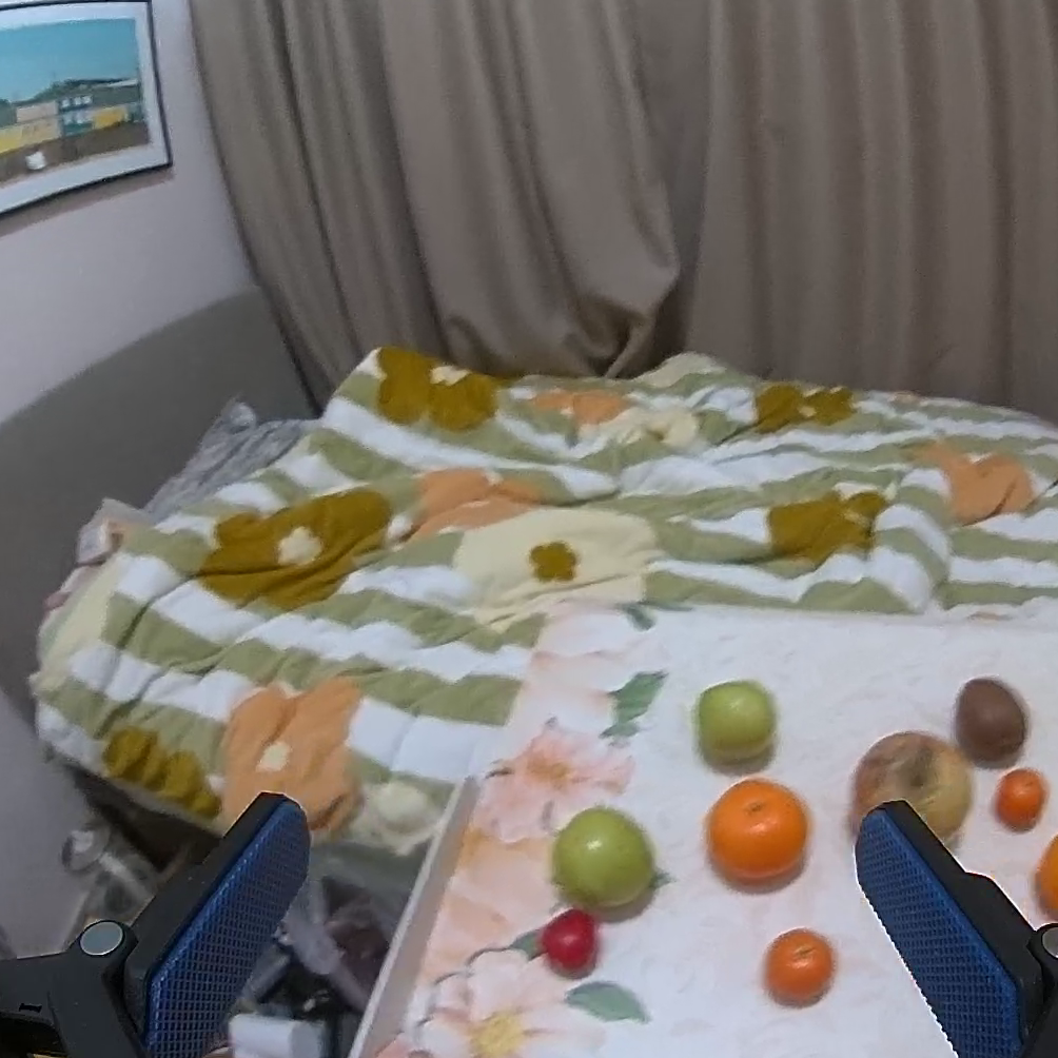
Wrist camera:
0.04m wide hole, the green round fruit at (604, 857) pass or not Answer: no
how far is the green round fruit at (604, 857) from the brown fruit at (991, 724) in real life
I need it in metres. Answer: It comes to 0.262m.
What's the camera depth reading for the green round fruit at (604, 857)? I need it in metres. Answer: Depth: 0.324m.
